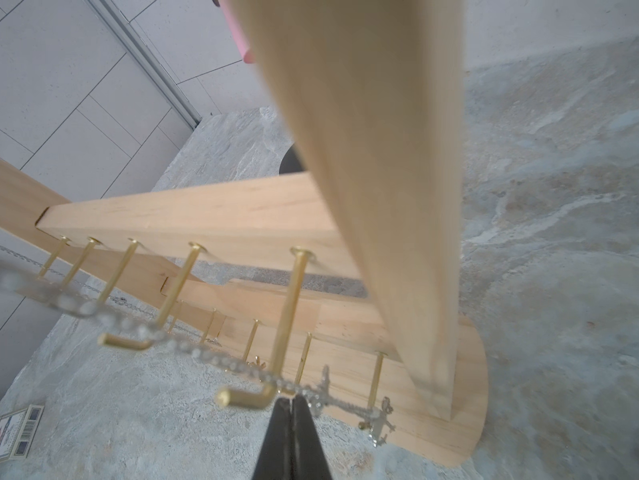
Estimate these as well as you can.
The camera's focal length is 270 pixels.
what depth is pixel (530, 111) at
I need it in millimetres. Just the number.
278

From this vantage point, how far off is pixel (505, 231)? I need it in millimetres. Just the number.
227

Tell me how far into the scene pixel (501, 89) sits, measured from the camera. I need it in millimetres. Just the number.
307

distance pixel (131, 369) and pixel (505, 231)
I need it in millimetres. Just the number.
425

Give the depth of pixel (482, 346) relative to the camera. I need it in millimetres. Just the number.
184

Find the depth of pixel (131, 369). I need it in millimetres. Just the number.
312

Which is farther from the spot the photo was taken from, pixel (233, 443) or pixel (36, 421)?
pixel (36, 421)

